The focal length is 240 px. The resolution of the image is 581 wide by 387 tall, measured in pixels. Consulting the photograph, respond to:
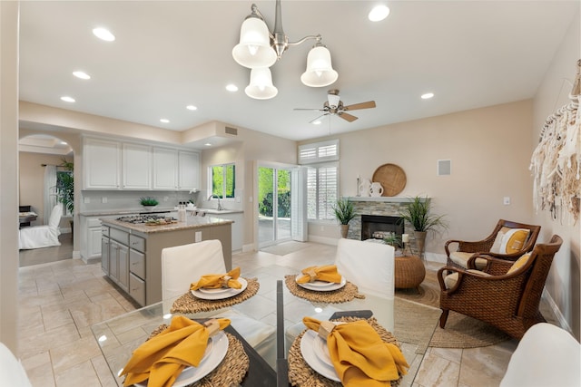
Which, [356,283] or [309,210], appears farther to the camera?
[309,210]

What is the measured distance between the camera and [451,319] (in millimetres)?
2465

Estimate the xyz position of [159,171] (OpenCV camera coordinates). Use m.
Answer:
(-3.05, -0.51, 5.58)

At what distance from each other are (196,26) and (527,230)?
167 inches

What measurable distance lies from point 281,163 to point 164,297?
456 centimetres

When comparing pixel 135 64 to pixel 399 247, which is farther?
pixel 399 247

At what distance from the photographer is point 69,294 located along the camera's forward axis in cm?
311

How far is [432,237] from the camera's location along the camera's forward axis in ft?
15.0

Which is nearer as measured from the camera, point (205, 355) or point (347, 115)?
point (205, 355)

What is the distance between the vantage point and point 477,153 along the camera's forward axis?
4.12 metres

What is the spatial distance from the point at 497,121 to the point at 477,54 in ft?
6.75

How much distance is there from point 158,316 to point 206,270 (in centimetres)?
59

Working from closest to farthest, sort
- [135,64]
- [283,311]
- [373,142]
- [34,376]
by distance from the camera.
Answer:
[283,311] < [34,376] < [135,64] < [373,142]

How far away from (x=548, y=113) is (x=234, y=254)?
5225 millimetres

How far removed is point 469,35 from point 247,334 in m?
3.07

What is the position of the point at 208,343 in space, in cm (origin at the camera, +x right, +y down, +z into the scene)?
(-31, 56, 89)

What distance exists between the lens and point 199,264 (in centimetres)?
184

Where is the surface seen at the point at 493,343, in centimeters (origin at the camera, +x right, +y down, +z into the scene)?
(174, 129, 206)

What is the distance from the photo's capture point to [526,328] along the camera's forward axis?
185 centimetres

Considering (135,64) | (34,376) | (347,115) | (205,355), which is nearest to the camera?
(205,355)

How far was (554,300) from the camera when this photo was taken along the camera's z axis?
2635 mm

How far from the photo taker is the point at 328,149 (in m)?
6.05

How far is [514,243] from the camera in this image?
2869 millimetres
